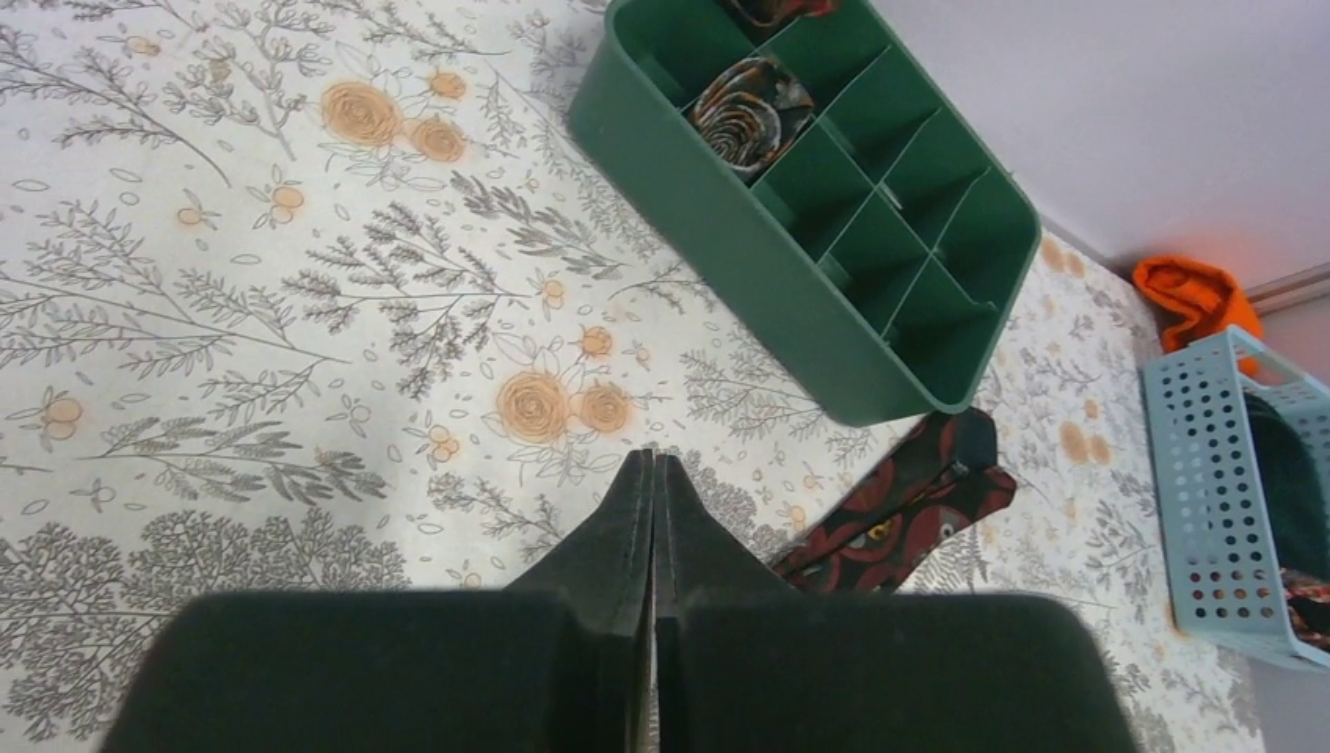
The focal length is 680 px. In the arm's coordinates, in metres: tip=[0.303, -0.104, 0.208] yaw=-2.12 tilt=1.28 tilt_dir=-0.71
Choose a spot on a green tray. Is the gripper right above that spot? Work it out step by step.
Green tray: pixel (737, 250)
Where the gripper would land: (454, 558)
Gap right in the picture: about 0.133 m
Gap up in the picture: about 0.181 m
Picture right, in the arm's axes = (cos(yaw), sin(yaw)) = (cos(-2.12), sin(-2.12)) = (-0.522, -0.853)
Picture up, in the arm's axes = (-sin(yaw), cos(yaw)) = (0.853, -0.522)
Move = gap right * picture right + gap up * picture up = 0.133 * (-0.522, -0.853) + 0.181 * (0.853, -0.522) = (0.085, -0.208) m
New position = tip + move = (0.303, -0.104) + (0.085, -0.208) = (0.388, -0.312) m
Distance to move = sqrt(0.085^2 + (-0.208)^2) = 0.225 m
Lined up (within 0.02 m)? 0.225 >= 0.02, so no
